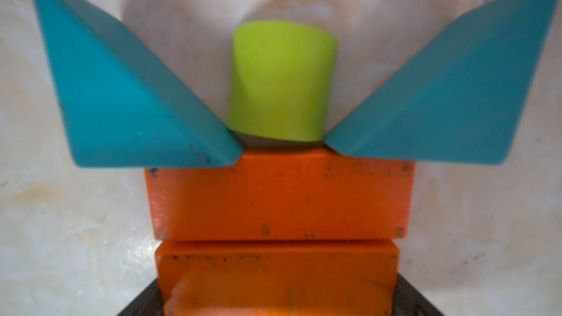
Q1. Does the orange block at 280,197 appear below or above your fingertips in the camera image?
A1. Above

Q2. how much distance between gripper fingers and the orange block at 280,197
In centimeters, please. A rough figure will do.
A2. 5

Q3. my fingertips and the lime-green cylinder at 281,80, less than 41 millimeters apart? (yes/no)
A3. No

